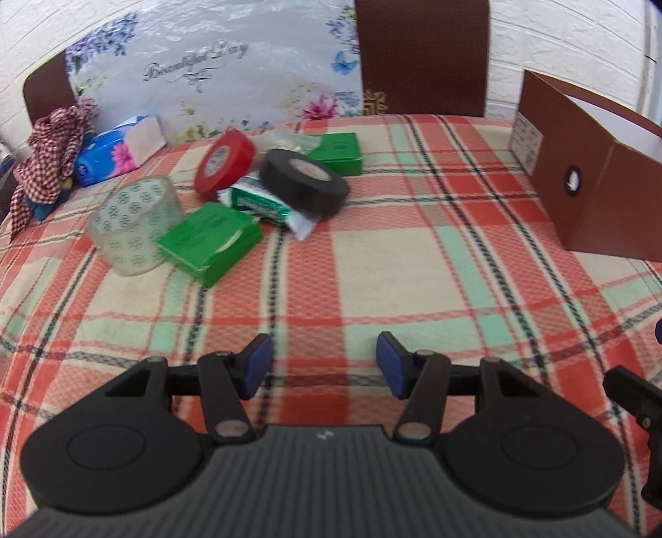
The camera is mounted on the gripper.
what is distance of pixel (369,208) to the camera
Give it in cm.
24.8
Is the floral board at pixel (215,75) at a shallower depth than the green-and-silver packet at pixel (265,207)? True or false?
false
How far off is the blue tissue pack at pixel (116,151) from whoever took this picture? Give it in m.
0.341
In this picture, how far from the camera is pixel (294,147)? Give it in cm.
27.7
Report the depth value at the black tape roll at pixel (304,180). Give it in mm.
215
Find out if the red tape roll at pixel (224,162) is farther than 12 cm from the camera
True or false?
true
